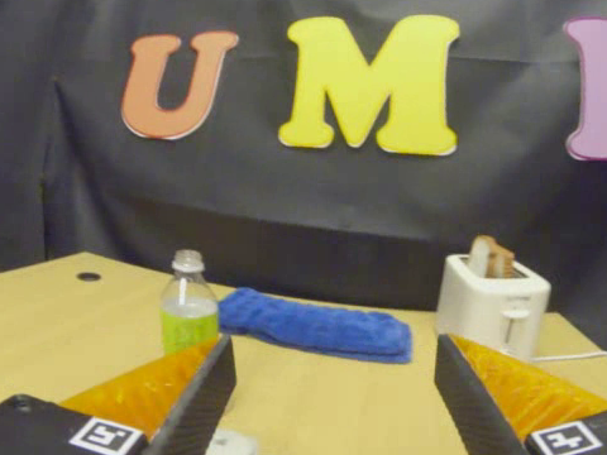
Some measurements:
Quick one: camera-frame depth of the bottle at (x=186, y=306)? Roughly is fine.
16 inches

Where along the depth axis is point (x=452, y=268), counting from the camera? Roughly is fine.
25 inches

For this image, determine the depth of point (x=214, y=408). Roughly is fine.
5 inches

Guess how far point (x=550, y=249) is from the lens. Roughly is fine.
26 inches

